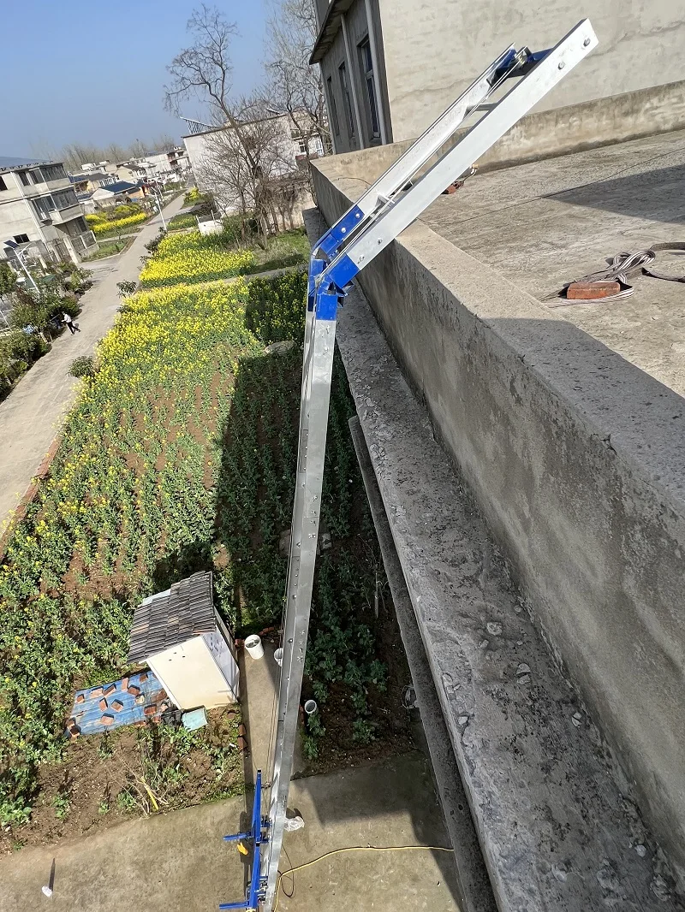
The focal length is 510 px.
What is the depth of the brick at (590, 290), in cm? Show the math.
Edges: (566, 292), (620, 289)
Actual size: about 31.3 cm
Apparent size = sqrt((620 - 566)^2 + (292 - 289)^2) = 54 px
Depth = focal length * actual size / apparent size = 510 * 31.3 / 54 = 295.6 cm
